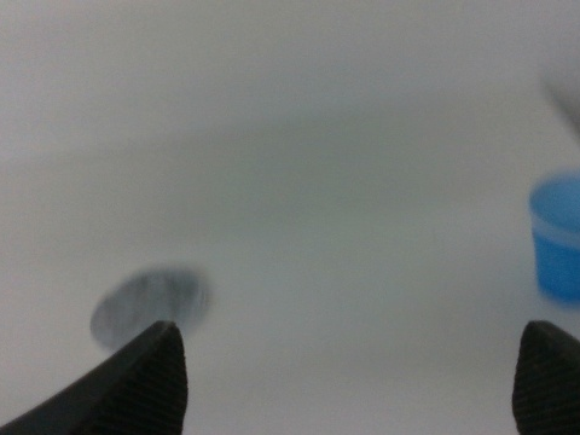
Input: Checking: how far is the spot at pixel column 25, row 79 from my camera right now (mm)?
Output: Somewhere near 594 mm.
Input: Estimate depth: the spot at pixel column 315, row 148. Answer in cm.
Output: It's 56 cm away.
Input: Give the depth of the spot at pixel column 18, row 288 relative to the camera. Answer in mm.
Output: I'd say 487 mm.
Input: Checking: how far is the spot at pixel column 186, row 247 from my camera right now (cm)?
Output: It's 48 cm away.
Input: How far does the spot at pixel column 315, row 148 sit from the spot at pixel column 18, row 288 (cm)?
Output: approx 30 cm
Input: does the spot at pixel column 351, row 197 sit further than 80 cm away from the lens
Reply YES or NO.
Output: NO
